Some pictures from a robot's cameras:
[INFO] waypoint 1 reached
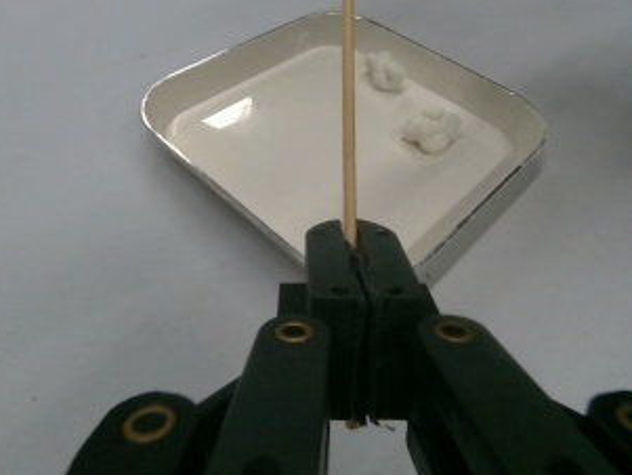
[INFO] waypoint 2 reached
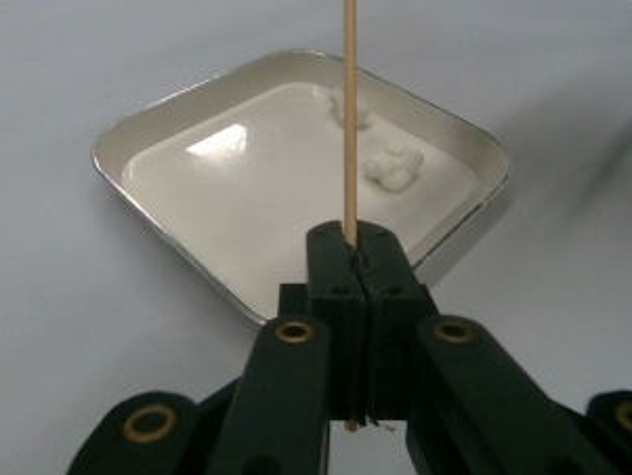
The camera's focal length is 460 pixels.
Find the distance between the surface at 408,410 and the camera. 79 millimetres
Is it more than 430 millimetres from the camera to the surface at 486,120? no
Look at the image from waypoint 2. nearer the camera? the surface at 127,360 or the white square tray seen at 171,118 the surface at 127,360
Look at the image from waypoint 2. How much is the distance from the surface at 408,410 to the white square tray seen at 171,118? 196 millimetres
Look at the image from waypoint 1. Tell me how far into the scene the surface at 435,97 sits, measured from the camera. 250 millimetres
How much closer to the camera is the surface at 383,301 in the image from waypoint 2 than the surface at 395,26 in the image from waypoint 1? 225 millimetres
